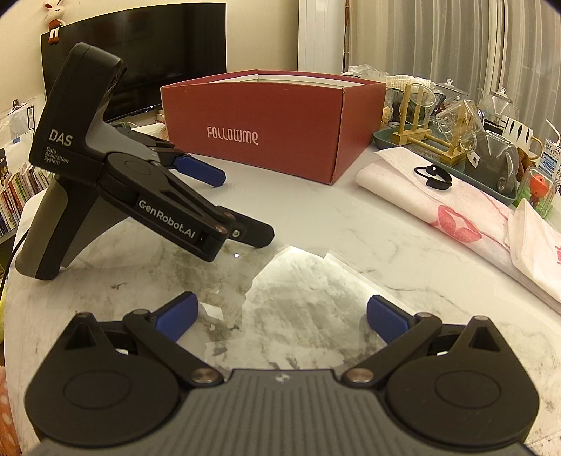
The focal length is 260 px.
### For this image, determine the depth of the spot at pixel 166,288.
16.5 cm

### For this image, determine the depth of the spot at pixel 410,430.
3.8 cm

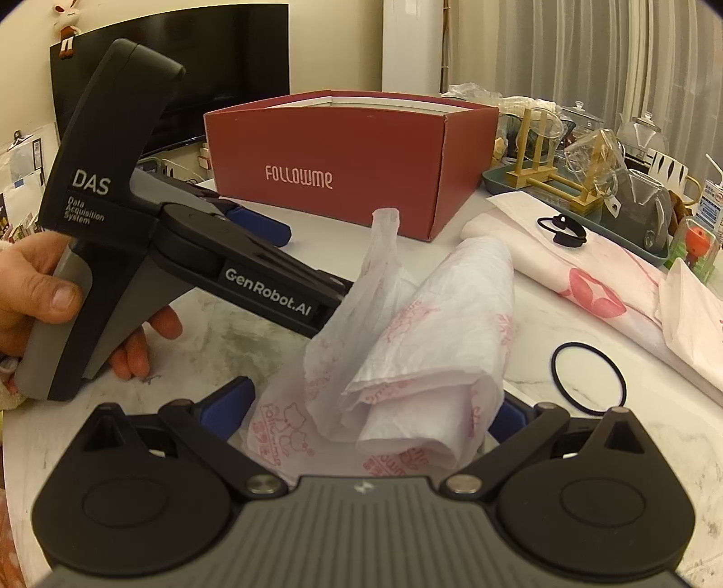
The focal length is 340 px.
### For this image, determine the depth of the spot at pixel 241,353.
17.6 cm

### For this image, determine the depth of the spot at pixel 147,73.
7.5 cm

